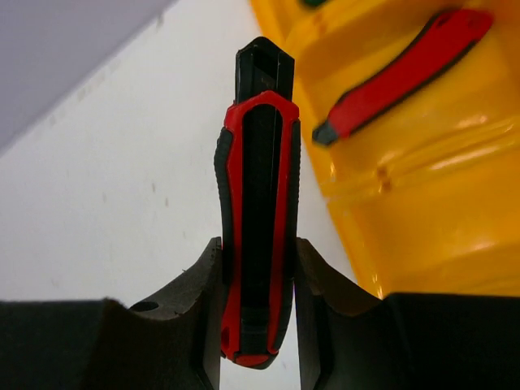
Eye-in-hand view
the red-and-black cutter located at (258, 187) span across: 3.0 cm.
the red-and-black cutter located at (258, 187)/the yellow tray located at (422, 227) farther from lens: The yellow tray.
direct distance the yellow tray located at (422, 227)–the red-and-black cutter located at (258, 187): 21.4 cm.
